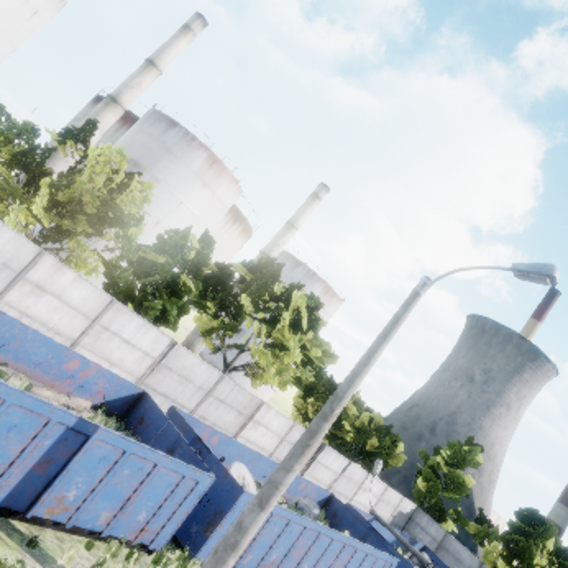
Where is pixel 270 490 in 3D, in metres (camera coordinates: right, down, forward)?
(-0.22, 4.04, 10.85)

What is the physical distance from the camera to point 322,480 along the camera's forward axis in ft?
97.8

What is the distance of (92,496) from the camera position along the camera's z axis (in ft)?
38.9

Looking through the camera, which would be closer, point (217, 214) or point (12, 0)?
point (12, 0)

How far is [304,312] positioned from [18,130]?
15413mm

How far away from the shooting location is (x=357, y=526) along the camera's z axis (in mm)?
24501

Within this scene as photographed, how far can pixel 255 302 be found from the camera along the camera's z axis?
26.9 m

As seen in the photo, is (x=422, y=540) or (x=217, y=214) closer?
(x=422, y=540)

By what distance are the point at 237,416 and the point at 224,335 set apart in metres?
5.61

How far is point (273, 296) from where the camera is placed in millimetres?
27954

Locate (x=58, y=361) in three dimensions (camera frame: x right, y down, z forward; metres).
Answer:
(-6.01, 2.02, 14.93)

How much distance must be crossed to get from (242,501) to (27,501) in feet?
19.0

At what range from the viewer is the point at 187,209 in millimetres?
52329

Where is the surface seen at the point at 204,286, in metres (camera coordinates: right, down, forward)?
(-3.96, 0.01, 27.41)

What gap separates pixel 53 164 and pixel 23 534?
39.8 m

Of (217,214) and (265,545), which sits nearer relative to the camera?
(265,545)

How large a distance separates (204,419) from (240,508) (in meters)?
8.02

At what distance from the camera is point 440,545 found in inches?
1453

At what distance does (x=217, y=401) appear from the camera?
22.8m

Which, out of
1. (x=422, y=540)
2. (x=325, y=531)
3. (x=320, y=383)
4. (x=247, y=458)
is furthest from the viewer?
(x=422, y=540)

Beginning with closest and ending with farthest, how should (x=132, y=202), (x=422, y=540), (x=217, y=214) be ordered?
(x=132, y=202)
(x=422, y=540)
(x=217, y=214)

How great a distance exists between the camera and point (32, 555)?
417 inches

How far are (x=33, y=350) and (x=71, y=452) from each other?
14.0 ft
